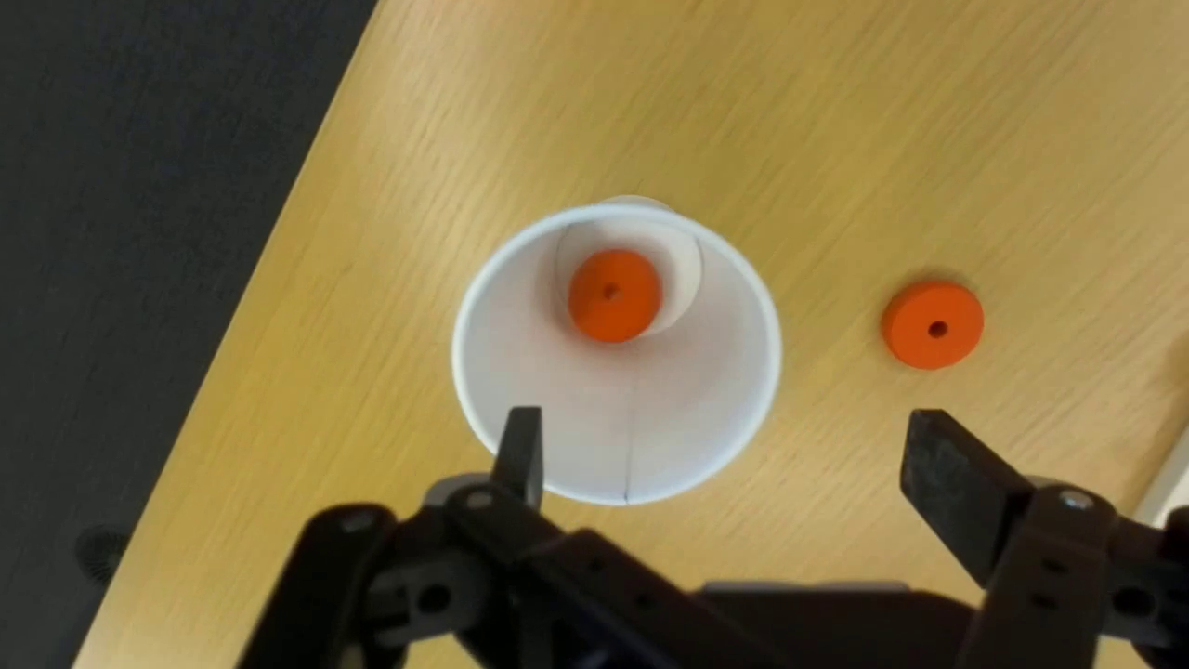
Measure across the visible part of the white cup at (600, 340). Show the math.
True span ≈ 8.6 cm
Opposite edges: (485, 264), (750, 440)
Span in the image = √((750 - 485)² + (440 - 264)²) = 318 px
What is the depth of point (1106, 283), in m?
0.270
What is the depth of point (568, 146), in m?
0.269
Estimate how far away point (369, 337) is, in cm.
30.9
